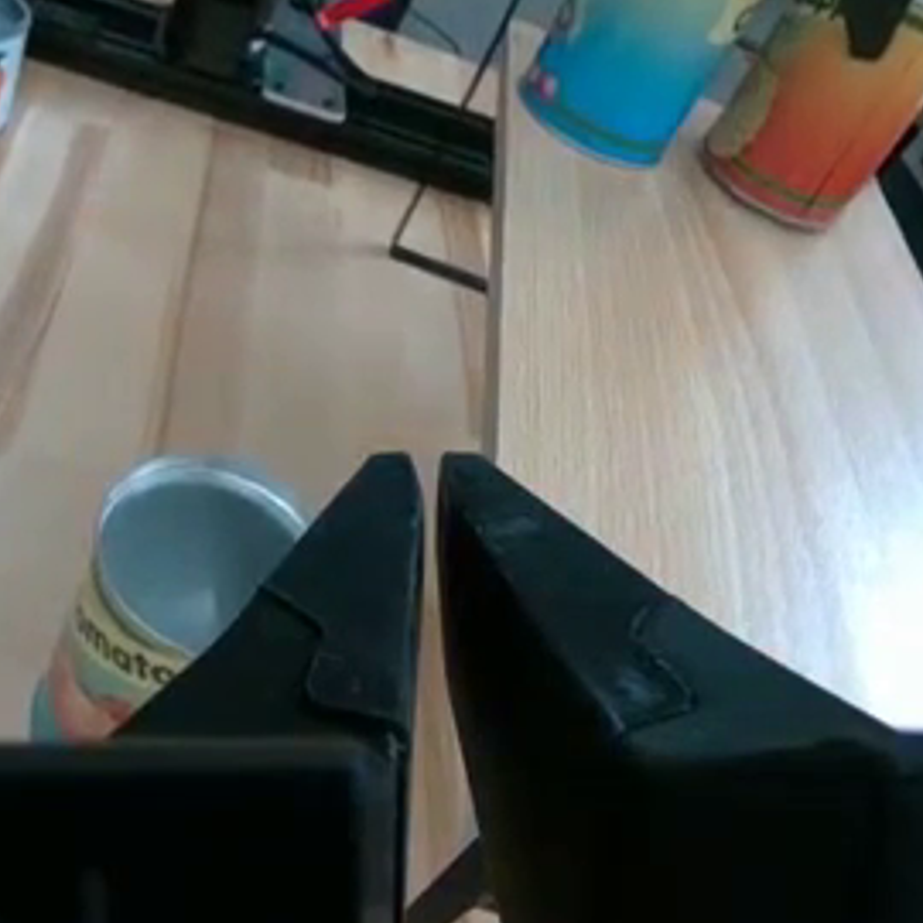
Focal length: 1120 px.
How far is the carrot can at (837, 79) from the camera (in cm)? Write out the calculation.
Actual size ≈ 6.6 cm
Opposite edges: (773, 31), (905, 129)
Apparent size = sqrt((905 - 773)^2 + (129 - 31)^2) = 164 px
Depth = focal length * actual size / apparent size = 1120 * 6.6 / 164 = 45.1 cm
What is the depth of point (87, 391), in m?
0.455
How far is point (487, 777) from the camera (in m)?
0.084
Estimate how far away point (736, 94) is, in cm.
44.9
